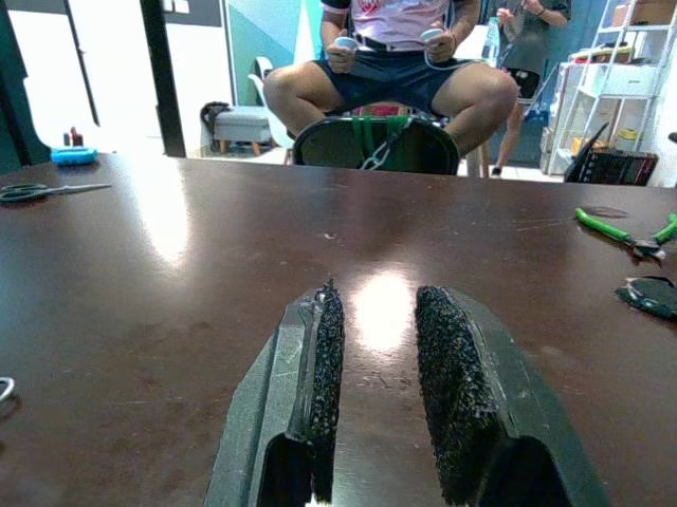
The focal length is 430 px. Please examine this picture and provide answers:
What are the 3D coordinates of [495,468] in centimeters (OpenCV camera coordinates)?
(2.5, 3.5, 6.8)

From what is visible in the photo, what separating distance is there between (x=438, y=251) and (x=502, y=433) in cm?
36.0

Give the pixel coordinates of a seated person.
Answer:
[398, 62]

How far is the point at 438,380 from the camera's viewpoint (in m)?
0.090

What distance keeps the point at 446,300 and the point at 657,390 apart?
0.229 m

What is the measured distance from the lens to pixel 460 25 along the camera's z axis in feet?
4.230

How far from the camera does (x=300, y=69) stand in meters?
1.256

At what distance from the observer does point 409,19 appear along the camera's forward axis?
127.4 centimetres

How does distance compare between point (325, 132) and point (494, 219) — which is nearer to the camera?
point (494, 219)

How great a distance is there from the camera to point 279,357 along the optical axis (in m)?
0.079

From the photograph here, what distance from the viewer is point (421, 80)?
126.7 cm

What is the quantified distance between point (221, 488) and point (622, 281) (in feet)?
1.293

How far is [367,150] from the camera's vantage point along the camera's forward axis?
1.027 metres

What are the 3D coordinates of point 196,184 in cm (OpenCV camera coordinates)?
(-21.0, -9.4, 63.2)

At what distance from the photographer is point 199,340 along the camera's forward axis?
0.958 ft

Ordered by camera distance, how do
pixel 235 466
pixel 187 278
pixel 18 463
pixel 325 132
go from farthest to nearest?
pixel 325 132, pixel 187 278, pixel 18 463, pixel 235 466

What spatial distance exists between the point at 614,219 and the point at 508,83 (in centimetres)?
73.5

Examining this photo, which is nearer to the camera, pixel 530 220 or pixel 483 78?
pixel 530 220
